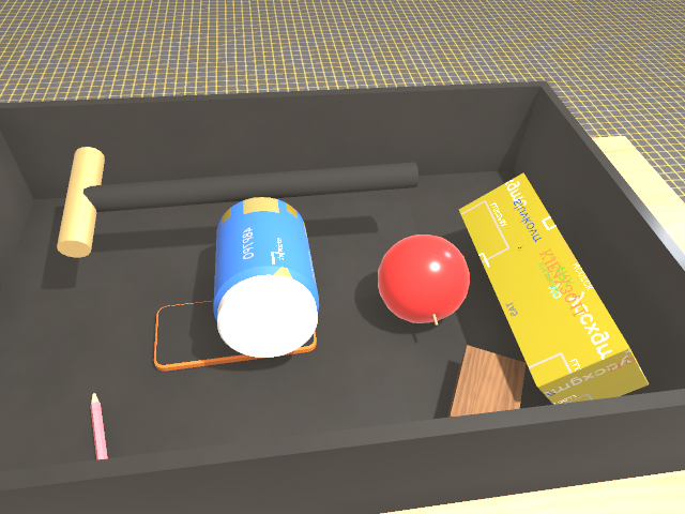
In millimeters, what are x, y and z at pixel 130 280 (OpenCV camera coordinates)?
(-213, 23, 547)

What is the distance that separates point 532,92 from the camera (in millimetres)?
620

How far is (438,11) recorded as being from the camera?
2.640 m

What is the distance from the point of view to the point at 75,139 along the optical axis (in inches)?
22.77

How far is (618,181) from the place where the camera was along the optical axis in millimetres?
498

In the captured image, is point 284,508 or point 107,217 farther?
point 107,217

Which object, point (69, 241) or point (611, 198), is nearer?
point (69, 241)

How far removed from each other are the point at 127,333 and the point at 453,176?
1.378ft

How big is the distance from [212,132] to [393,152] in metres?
0.210

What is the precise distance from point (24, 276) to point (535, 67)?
221.3 cm

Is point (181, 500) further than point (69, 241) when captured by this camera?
No

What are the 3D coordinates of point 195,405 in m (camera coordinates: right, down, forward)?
(-0.123, 0.124, 0.455)

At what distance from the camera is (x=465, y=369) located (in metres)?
0.453

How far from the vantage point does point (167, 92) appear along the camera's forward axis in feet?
6.648

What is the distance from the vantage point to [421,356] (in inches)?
19.60

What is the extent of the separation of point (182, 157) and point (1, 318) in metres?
0.242

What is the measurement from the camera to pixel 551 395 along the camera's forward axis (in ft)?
1.396
